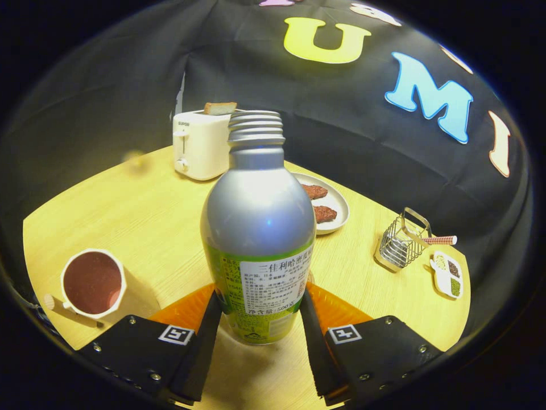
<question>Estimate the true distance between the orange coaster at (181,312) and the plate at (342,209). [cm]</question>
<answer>35.7</answer>
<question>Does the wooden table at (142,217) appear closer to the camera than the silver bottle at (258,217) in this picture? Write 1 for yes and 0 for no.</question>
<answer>0</answer>
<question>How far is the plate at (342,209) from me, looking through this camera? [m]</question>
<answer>0.374</answer>
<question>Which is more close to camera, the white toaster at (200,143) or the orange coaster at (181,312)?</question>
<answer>orange coaster</answer>
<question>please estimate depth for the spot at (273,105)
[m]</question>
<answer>0.597</answer>
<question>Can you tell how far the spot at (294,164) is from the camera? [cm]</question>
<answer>61.2</answer>
